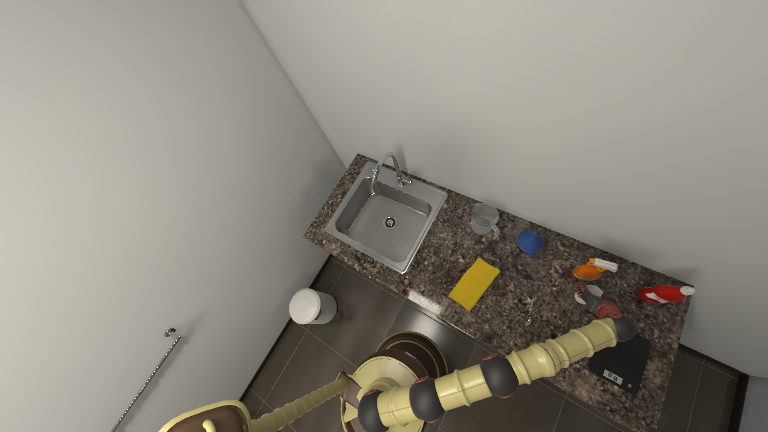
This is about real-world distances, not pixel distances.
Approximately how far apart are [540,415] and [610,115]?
194.1cm

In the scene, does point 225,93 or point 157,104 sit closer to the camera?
point 157,104

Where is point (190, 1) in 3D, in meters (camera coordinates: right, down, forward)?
(-0.638, -0.708, 0.898)

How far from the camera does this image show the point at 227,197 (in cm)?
131.6

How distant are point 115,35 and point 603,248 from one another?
1.93 meters

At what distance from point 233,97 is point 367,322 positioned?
1.79 m

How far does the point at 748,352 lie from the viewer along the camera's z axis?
136.5 cm

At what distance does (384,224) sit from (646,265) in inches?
48.97

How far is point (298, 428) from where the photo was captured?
2.03 meters

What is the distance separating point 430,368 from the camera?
1778mm

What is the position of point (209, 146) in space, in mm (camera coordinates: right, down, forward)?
(-733, -292, 1143)

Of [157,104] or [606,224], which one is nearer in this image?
[157,104]

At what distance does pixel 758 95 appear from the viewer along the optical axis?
0.50 meters

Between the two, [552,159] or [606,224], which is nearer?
[552,159]

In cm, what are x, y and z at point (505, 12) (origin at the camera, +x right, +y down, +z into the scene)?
(26.7, -44.8, 59.9)

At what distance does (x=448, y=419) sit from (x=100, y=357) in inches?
76.44

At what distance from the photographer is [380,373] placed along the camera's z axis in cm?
115.3

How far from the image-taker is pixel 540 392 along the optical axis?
180.8 cm

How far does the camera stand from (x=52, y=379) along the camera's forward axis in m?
1.00

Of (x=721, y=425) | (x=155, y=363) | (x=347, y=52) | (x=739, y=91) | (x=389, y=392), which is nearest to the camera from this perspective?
(x=739, y=91)

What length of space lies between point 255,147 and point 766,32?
1533 millimetres

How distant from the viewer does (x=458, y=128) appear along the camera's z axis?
3.340ft

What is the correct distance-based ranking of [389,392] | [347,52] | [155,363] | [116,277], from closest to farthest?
[389,392] → [347,52] → [116,277] → [155,363]
